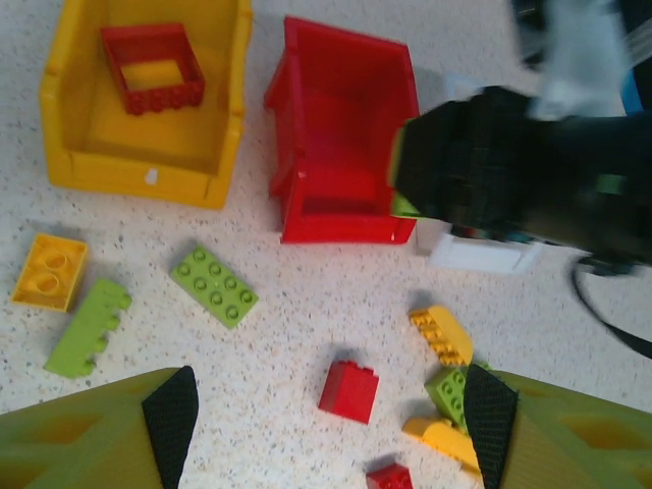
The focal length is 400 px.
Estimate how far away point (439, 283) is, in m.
0.407
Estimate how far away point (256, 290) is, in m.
0.333
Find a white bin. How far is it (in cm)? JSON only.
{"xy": [479, 253], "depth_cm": 38.0}
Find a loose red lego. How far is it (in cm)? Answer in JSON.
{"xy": [348, 390], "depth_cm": 30.9}
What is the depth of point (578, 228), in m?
0.156
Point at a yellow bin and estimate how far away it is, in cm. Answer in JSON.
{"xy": [142, 153], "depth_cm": 32.3}
